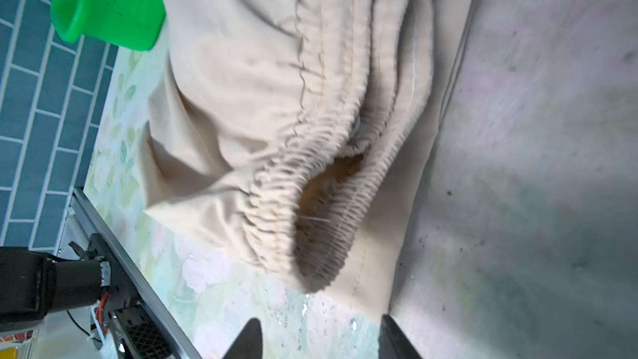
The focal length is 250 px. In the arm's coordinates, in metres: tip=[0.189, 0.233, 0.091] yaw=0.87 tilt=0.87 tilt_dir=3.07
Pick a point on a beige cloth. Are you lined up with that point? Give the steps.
Beige cloth: at (299, 72)
Where the gripper would land if lowered vertically: (381, 291)
Gap right in the image ≈ -0.019 m
Gap up in the image ≈ 0.117 m
Image right, in the arm's axes = (cos(yaw), sin(yaw)) = (cos(0.87), sin(0.87)) = (0.645, 0.764)
Image up, in the arm's axes = (-sin(yaw), cos(yaw)) = (-0.764, 0.645)
Move = gap right × image right + gap up × image up = -0.019 × (0.645, 0.764) + 0.117 × (-0.764, 0.645) = (-0.102, 0.061) m
Goal = tip + move = (0.189, 0.233) + (-0.102, 0.061) = (0.087, 0.294) m
Distance to move = √((-0.102)² + 0.061²) = 0.119 m
Lined up (within 0.02 m)? 0.119 ≥ 0.02, so no
